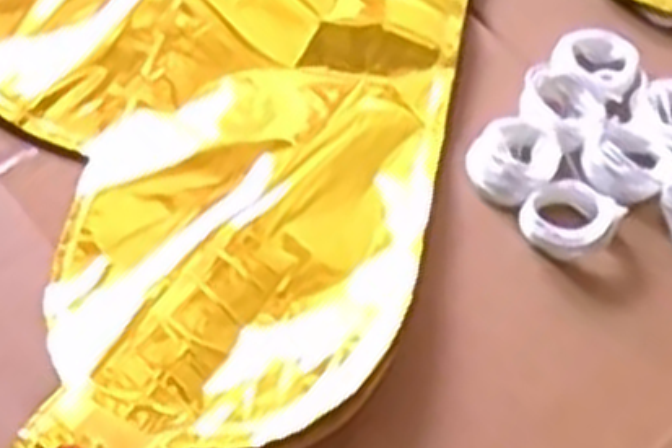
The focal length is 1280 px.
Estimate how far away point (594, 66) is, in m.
0.422
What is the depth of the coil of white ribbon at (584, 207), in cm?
38.7
